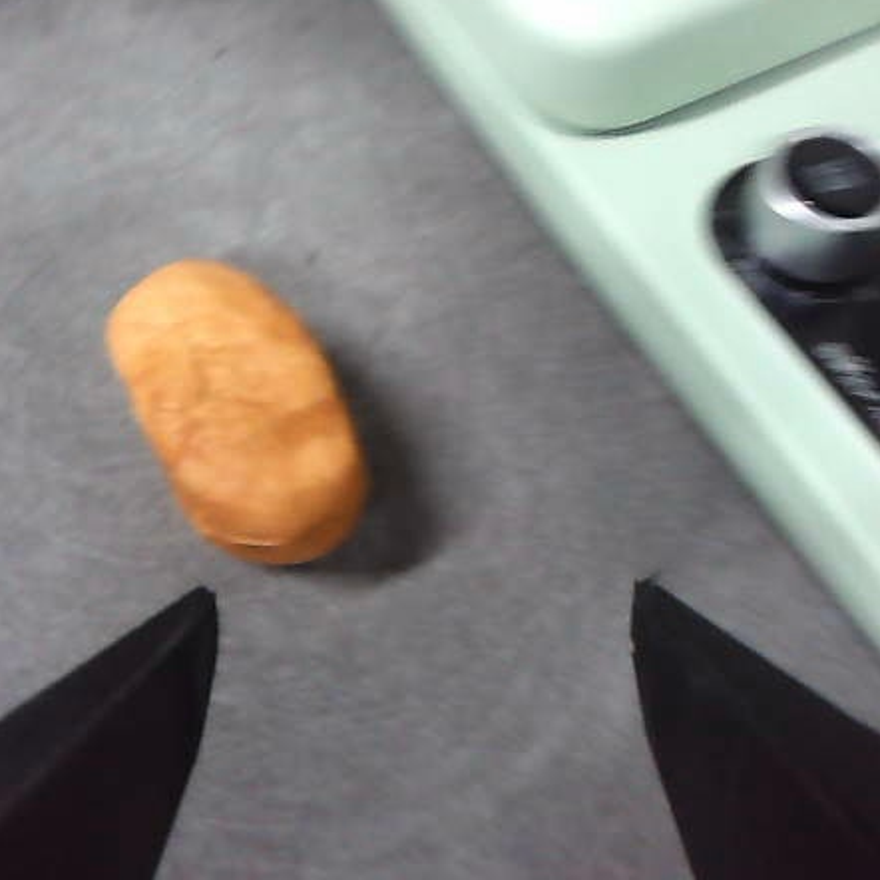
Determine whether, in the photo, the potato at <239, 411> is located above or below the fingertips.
The potato at <239, 411> appears above the fingertips in the photo.
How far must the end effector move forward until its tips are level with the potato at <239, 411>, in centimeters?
The potato at <239, 411>: 10.3 cm.
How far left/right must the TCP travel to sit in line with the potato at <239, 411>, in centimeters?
Roughly 4.6 cm left for the potato at <239, 411>.
